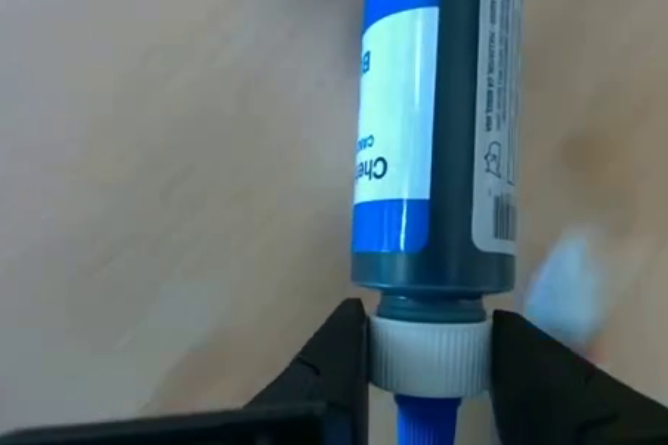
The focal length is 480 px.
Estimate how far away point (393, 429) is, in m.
0.125
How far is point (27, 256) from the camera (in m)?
0.111
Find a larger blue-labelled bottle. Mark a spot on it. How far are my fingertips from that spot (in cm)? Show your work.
Where the fingertips would meet: pixel (444, 328), depth ≈ 11.0 cm
Larger blue-labelled bottle: pixel (441, 56), depth ≈ 8.7 cm
Forward = object depth - fingertip depth = 8.7 - 11.0 = -2.3 cm
Right of the fingertips ≈ -0.3 cm
Down from the fingertips ≈ -5.3 cm
Distance = sqrt(forward^2 + right^2 + down^2) = sqrt((-2.3)^2 + (-0.3)^2 + (-5.3)^2) = 5.8 cm
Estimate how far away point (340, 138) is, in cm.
12.5
